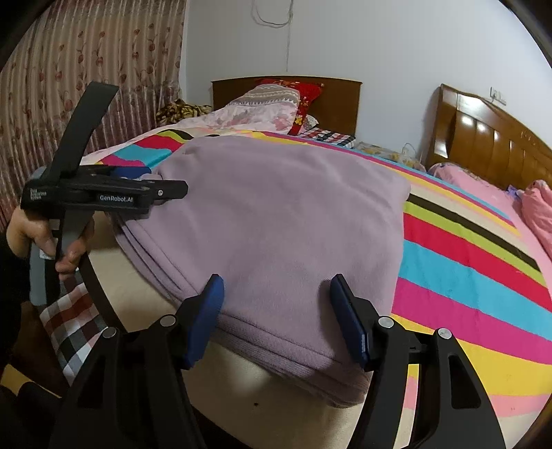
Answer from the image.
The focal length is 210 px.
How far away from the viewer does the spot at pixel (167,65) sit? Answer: about 159.3 centimeters
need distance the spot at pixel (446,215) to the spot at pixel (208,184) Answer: about 35.8 centimeters
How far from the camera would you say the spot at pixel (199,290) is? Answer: about 13.3 centimeters
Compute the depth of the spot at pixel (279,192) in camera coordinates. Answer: about 18.8 centimeters
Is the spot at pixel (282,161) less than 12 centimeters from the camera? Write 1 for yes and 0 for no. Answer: 0
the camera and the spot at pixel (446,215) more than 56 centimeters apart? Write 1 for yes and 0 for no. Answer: 0
